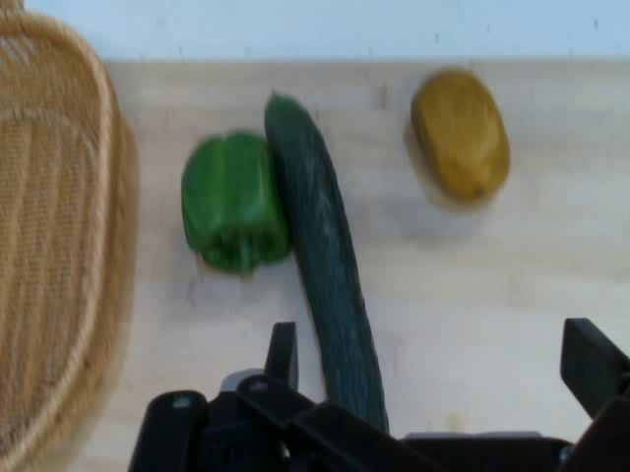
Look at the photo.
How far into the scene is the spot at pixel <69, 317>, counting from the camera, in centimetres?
42.9 cm.
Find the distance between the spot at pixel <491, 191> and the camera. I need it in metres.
0.382 m.
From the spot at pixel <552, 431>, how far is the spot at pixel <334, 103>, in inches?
Somewhere around 10.8 in.
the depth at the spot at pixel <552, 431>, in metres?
0.354 m.
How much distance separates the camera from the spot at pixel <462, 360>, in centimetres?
37.8 cm.
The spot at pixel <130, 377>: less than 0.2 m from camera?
Nope
